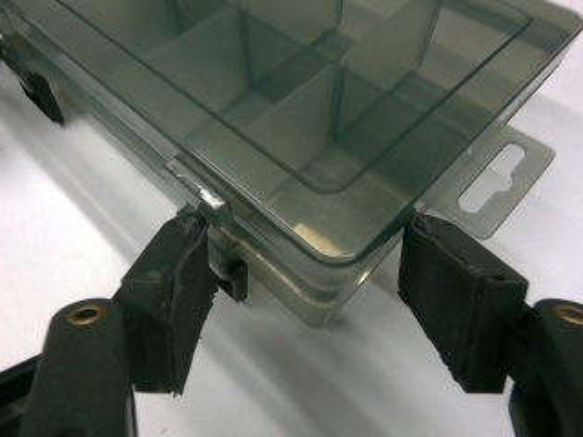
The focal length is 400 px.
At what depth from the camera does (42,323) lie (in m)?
0.128

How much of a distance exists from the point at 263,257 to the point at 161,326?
0.088 feet

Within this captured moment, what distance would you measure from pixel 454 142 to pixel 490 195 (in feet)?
0.097

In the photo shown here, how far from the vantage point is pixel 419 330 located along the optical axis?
12.9 cm

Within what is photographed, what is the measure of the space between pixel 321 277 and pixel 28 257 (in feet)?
0.395

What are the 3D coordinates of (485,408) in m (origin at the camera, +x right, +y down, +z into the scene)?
(0.056, 0.055, 0.118)

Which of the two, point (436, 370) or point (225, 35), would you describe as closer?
point (436, 370)

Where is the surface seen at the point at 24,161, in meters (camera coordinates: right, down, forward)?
(-0.114, -0.025, 0.163)

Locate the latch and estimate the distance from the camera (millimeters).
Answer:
[235, 274], 96 millimeters

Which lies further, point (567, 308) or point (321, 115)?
point (321, 115)

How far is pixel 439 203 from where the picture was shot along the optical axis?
0.099 meters

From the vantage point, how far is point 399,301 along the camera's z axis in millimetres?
134

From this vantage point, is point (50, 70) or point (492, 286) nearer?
point (492, 286)

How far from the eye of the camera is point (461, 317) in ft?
0.249

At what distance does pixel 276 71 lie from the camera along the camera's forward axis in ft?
0.524

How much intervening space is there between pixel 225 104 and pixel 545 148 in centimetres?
12.2

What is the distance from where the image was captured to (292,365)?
123mm

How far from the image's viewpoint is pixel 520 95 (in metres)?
0.124
